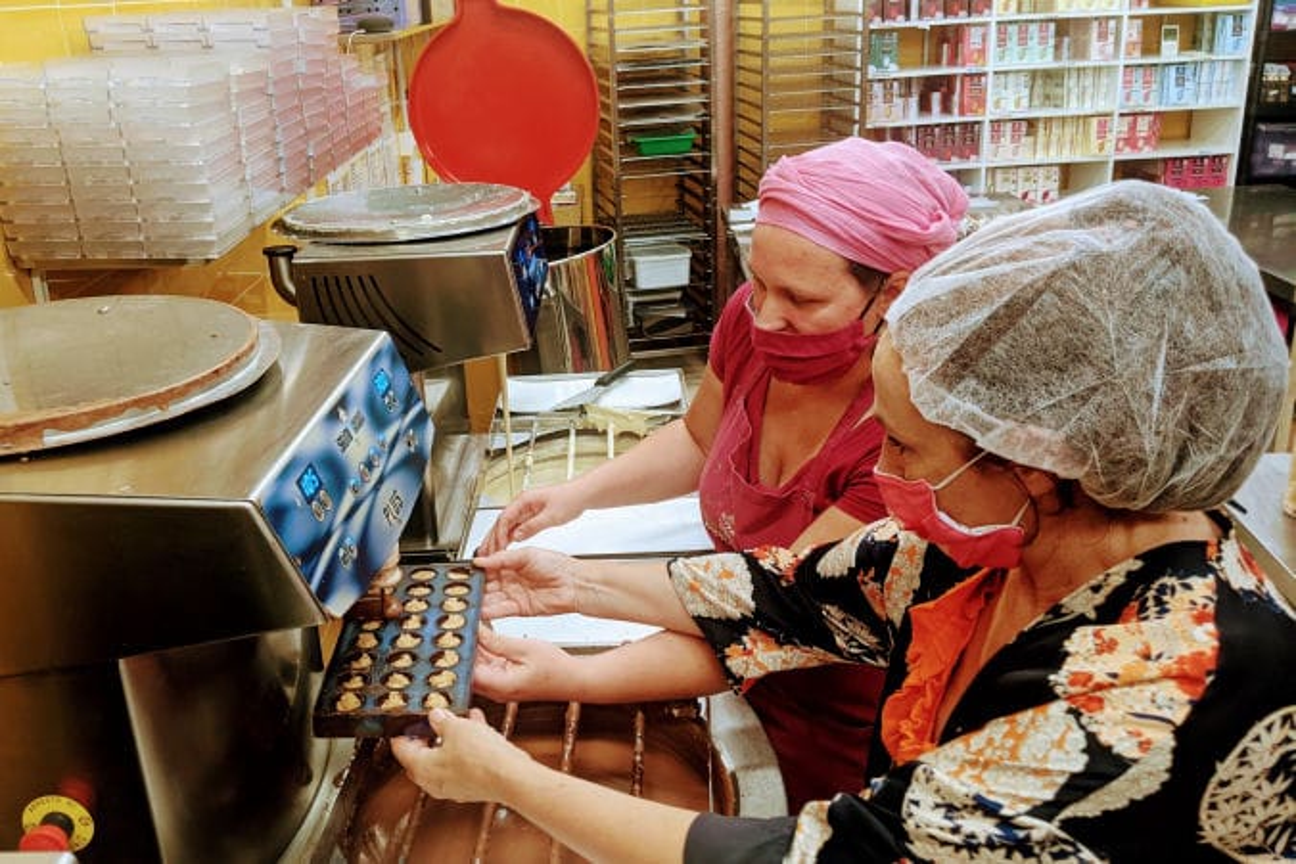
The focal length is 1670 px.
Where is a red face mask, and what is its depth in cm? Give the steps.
Position in the image: (949, 529)
Edge pixels: (873, 476), (1020, 560)
Size in pixels = √((1020 - 873)² + (560 - 476)²) = 169 px
True size ≈ 16.1 cm
Depth = focal length × true size / size in pixels = 1670 × 16.1 / 169 = 159.1 cm
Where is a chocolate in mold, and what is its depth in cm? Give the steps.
Position in the image: (403, 656)
Edge pixels: (332, 736), (480, 571)
Size in pixels = √((480 - 332)² + (736 - 571)²) = 222 px
True size ≈ 22.7 cm
Depth = focal length × true size / size in pixels = 1670 × 22.7 / 222 = 170.8 cm
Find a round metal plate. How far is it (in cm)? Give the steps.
Position in the image: (407, 213)
Edge pixels: (275, 225), (537, 204)
Size in pixels = √((537 - 275)² + (225 - 204)²) = 263 px
True size ≈ 35.6 cm
Depth = focal length × true size / size in pixels = 1670 × 35.6 / 263 = 226.1 cm
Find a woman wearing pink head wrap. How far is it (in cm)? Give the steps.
Position in the image: (788, 420)
Edge pixels: (788, 799), (852, 138)
Size in pixels = √((852 - 788)² + (799 - 138)²) = 664 px
True size ≈ 82.2 cm
Depth = focal length × true size / size in pixels = 1670 × 82.2 / 664 = 206.7 cm
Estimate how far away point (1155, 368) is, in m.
1.447
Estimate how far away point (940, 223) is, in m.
2.028
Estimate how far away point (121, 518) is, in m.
1.419
